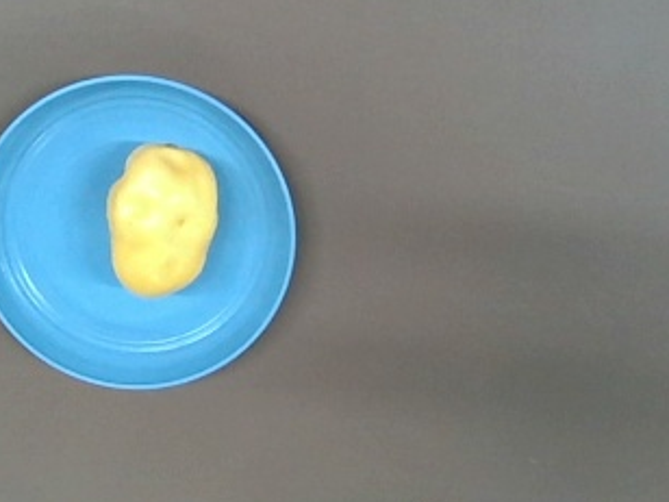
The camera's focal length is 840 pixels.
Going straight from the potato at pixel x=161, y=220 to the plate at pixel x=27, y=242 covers eleven centimetres.
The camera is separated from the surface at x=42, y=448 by fifty-six centimetres.
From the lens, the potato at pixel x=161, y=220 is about forty-seven centimetres away.
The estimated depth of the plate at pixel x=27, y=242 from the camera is fifty-one centimetres.
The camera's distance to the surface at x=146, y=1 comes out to forty-eight centimetres.
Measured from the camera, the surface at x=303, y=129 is fifty-two centimetres away.
